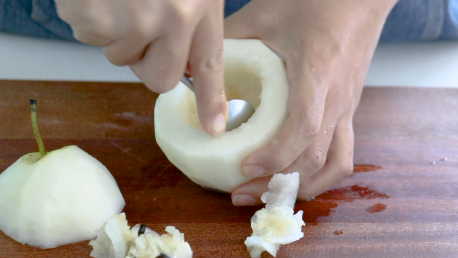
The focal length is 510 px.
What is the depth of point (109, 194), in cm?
27.0
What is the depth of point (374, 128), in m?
0.35
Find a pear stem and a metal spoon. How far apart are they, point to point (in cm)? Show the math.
Pear stem: pixel (36, 127), depth: about 27.0 cm
Metal spoon: pixel (233, 109), depth: about 28.8 cm
Offset across the image: about 10.4 cm
Depth offset = 28.8 - 27.0 = 1.8 cm
Straight-line distance = sqrt(offset across the image^2 + depth offset^2) = sqrt(10.4^2 + 1.8^2) = 10.6 cm
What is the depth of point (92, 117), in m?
0.34
